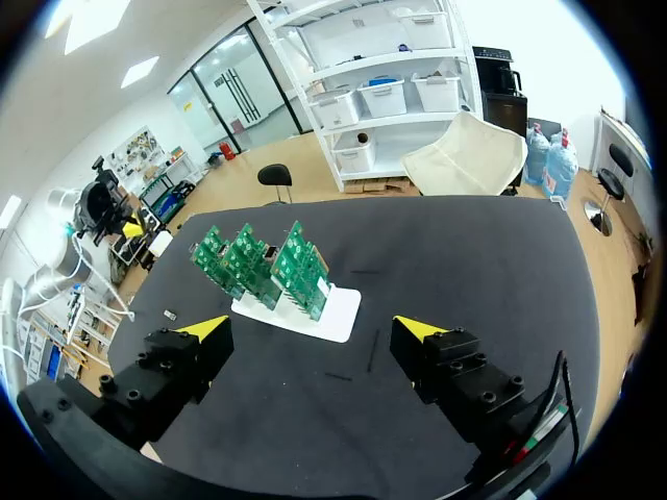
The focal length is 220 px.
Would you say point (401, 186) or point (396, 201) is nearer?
point (396, 201)

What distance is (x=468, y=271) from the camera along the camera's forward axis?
256 mm

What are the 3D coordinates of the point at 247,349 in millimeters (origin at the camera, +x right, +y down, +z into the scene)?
(-114, 169, 307)

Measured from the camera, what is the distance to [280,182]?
1.25 m

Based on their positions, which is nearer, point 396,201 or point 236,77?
point 396,201

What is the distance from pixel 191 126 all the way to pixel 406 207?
5.13 metres

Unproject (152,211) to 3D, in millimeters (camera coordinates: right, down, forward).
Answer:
(-2506, -468, 2586)

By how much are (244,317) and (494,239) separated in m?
0.44

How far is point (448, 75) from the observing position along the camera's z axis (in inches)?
35.45

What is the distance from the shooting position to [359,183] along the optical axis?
171.7cm

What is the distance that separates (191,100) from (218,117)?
2.660 ft

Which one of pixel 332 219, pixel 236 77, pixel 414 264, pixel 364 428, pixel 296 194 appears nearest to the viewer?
pixel 364 428

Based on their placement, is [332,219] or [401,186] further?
[401,186]

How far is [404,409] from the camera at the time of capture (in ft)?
0.58

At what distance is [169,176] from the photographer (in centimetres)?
348.0

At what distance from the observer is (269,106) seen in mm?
3118

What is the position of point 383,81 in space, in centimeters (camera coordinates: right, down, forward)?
(43.4, -110.8, 116.4)

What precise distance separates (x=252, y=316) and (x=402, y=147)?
176.1cm

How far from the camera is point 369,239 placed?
37.0 centimetres

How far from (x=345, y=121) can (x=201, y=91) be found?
3.67 metres

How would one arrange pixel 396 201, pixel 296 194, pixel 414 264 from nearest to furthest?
pixel 414 264
pixel 396 201
pixel 296 194

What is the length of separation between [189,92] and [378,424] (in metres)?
5.08

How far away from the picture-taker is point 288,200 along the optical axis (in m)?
2.04
